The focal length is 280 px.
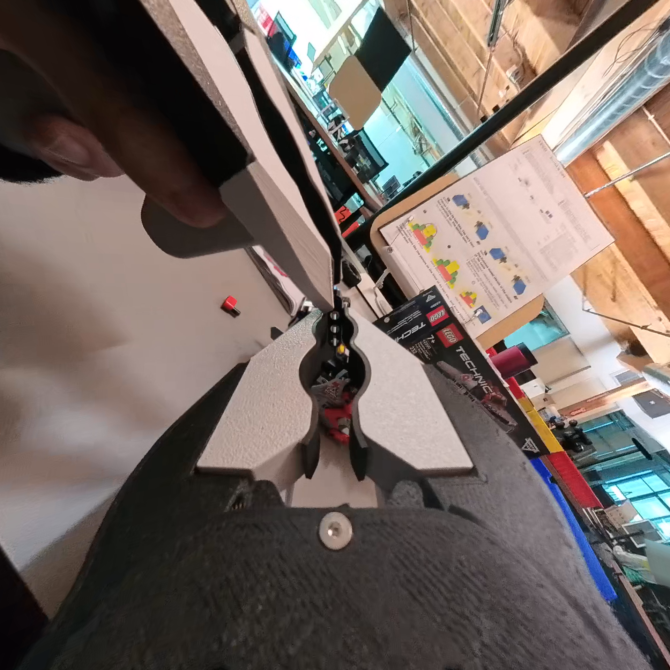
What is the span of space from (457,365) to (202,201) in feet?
1.441

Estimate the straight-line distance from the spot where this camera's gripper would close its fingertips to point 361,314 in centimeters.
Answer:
39.9

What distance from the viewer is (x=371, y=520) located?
51 millimetres

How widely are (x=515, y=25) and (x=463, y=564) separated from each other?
6.417m

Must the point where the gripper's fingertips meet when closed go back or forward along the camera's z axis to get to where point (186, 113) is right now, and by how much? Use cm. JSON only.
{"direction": "back", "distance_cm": 8.5}

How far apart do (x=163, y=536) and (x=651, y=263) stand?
6.379 metres

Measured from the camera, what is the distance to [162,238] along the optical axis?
0.108m

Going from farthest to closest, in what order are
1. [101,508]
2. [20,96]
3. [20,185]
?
[20,185], [101,508], [20,96]

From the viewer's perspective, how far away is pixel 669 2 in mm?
1808

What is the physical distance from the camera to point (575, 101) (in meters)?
2.996

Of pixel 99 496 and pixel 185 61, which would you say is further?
pixel 99 496

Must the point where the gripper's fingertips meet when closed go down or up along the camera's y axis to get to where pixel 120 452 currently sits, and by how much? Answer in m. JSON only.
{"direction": "down", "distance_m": 0.070}

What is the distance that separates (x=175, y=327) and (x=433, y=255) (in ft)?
1.646

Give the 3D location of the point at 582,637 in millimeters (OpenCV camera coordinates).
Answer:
(34, 42, 39)

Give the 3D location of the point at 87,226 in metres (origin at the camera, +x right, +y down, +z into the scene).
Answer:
(-0.162, -0.071, 0.184)

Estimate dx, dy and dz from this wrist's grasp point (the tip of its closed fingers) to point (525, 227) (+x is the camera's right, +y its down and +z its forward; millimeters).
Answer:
(391, -207, 424)

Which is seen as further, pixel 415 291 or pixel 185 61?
pixel 415 291

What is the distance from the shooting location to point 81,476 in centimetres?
11.9

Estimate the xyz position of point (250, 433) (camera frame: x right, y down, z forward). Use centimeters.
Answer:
(-2.1, 2.5, 7.1)

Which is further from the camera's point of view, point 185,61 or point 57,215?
point 57,215

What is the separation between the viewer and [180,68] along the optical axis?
61 millimetres

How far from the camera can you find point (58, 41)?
61 millimetres

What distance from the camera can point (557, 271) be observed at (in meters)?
0.572

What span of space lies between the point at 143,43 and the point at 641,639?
3.878 meters

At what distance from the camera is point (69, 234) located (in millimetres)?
172

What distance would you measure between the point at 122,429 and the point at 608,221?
6145 mm

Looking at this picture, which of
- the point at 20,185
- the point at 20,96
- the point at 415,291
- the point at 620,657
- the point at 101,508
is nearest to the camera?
the point at 620,657
